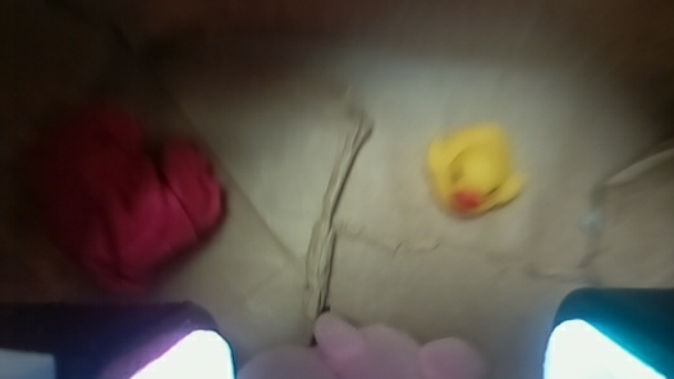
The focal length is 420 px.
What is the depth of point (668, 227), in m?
0.159
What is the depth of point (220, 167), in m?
0.163
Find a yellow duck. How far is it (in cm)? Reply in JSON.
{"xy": [473, 170], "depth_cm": 14.6}
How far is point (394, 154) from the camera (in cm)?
16.6
